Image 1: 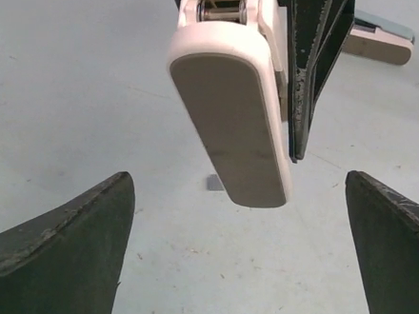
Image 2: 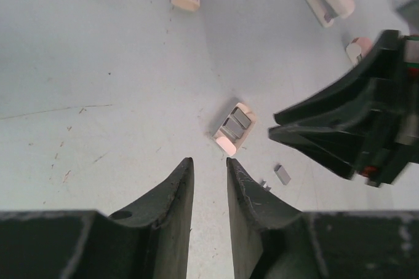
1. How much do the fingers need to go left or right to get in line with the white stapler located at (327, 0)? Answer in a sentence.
Compared with the fingertips, the white stapler located at (327, 0) sits off to the side by 7.2 inches right.
